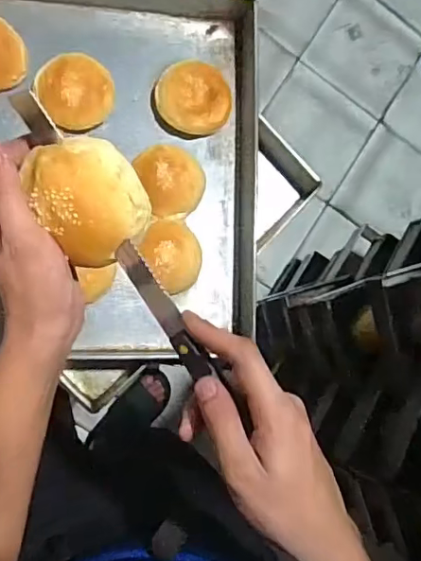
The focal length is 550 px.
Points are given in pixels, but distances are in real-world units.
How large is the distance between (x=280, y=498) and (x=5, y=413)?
192mm

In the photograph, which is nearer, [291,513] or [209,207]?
[291,513]

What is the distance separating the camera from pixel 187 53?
2.507 ft

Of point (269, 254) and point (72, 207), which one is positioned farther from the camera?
point (269, 254)

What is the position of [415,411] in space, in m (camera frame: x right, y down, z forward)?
(0.260, 0.166, 0.691)

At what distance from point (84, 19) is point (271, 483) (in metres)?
0.64

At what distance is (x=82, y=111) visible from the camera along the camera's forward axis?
0.70m

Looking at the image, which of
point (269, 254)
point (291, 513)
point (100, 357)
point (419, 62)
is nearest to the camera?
point (291, 513)

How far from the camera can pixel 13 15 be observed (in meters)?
0.71

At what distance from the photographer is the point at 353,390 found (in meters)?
0.92

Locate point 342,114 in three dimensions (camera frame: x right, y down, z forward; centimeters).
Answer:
(40.9, -50.9, 173.8)

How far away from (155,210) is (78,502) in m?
0.37

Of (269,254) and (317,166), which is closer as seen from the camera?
(269,254)

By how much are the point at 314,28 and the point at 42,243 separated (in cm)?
170.1

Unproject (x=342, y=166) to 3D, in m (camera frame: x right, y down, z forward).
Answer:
(0.419, -0.359, 1.783)

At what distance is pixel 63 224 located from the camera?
35.6 cm

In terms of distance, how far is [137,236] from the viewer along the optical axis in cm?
37.9

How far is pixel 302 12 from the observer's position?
179.4 cm

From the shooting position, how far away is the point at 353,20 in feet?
5.66

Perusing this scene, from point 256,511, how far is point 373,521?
0.74 m

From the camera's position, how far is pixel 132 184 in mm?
364

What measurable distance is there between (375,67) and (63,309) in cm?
165.7

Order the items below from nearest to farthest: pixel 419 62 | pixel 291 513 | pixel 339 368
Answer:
pixel 291 513 < pixel 339 368 < pixel 419 62
